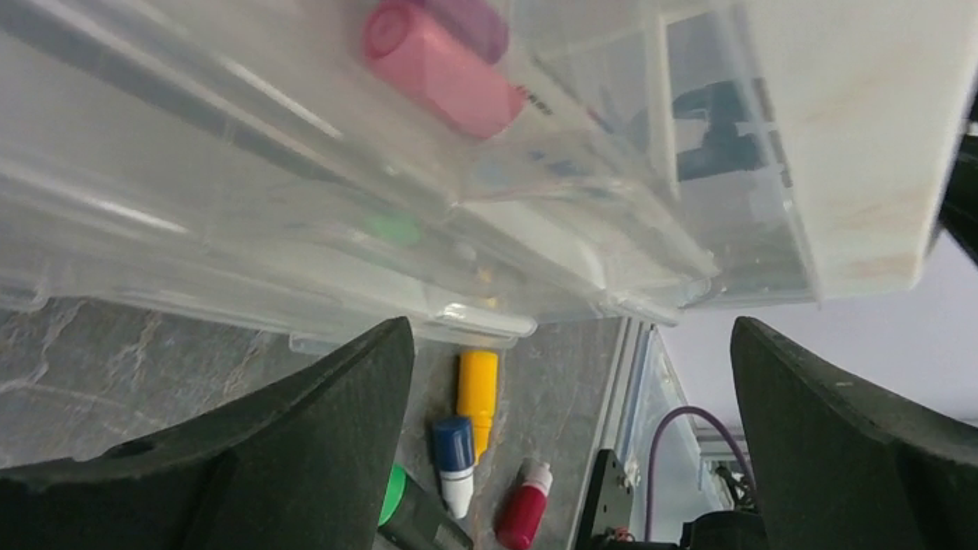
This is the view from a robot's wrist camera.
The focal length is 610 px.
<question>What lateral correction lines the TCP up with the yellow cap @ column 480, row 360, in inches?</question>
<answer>2.0 in to the left to line up with the yellow cap @ column 480, row 360.</answer>
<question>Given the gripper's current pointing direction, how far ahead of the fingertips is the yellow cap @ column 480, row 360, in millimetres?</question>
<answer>Something like 89 mm.</answer>
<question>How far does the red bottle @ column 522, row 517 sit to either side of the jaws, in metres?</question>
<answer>It comes to 0.031 m to the left.</answer>
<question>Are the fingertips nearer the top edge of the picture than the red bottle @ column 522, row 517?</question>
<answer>Yes.</answer>
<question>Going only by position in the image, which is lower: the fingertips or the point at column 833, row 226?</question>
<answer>In the image, the fingertips appear lower than the point at column 833, row 226.</answer>
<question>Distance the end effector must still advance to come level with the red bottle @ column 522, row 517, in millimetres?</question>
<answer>Looks like 27 mm.</answer>
